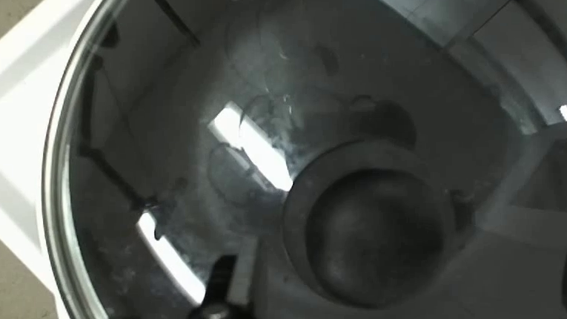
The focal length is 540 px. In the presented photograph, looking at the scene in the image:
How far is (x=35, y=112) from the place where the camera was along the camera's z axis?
0.356m

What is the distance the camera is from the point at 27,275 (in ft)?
4.195

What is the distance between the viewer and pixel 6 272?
1.281 m

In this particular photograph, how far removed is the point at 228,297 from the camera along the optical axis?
0.123 m

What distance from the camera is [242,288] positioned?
126mm

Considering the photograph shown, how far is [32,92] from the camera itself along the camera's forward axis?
351mm

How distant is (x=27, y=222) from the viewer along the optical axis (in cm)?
36.7
